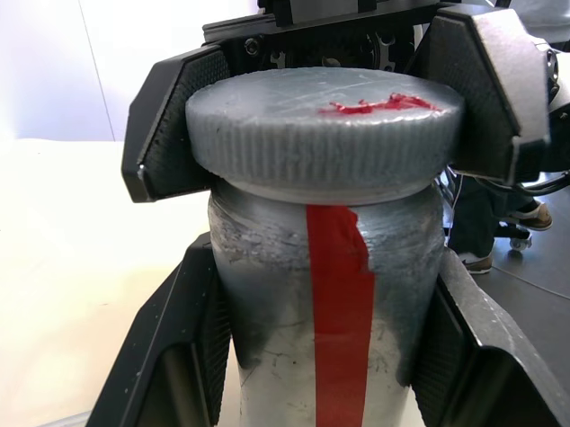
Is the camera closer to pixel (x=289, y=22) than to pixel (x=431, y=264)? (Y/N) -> N
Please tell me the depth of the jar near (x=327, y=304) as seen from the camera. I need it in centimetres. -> 6.0
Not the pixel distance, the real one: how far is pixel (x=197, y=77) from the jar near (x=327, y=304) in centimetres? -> 5.1
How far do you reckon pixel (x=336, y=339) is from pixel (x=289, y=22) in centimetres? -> 7.8
